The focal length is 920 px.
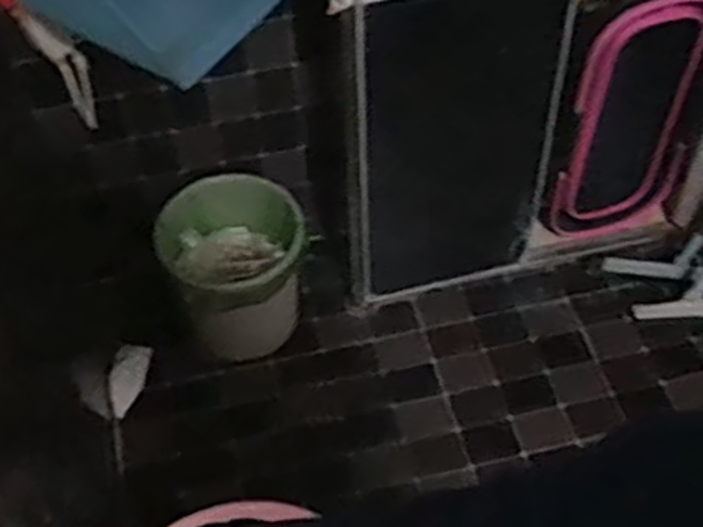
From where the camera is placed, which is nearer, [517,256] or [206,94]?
[206,94]

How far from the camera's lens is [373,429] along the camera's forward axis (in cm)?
165.1

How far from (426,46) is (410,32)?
5.1 centimetres

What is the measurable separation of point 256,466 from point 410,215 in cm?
52.4

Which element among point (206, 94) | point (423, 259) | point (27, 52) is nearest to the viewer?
point (27, 52)

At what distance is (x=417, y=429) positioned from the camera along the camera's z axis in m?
1.662

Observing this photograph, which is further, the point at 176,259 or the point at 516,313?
the point at 516,313

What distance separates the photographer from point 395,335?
5.772 ft

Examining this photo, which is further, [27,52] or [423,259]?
[423,259]

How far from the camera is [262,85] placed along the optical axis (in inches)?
62.14

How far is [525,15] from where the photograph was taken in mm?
1417

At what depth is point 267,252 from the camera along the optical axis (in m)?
1.735

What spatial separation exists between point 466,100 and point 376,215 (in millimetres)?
258

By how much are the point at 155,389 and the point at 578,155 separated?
0.891 metres

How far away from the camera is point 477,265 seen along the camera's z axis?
71.01 inches

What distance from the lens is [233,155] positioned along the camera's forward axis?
169.5cm

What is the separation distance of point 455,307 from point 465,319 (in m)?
0.031

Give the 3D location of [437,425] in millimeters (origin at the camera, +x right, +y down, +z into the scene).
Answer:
(156, 295, 1679)

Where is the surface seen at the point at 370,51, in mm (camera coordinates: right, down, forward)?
(28, -317, 1367)

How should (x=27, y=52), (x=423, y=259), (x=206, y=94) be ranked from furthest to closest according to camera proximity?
(x=423, y=259), (x=206, y=94), (x=27, y=52)

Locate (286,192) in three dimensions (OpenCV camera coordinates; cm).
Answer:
(-12.3, -13.4, 174.1)

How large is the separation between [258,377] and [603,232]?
738mm

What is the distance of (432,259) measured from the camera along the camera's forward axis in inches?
69.25
